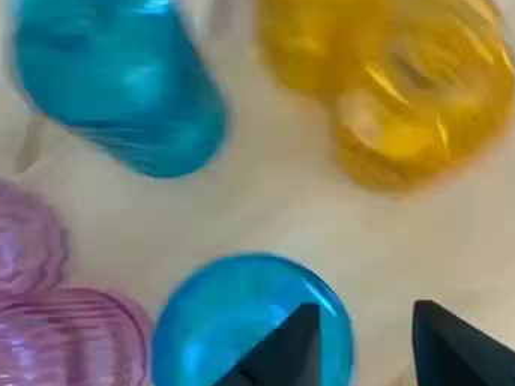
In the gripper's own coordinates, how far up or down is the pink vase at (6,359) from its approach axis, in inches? Down: 1.3 in
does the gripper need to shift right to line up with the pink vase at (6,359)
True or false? False
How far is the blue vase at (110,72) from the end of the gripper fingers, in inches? Roughly 4.8 in
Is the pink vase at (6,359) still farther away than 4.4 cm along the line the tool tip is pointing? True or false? False
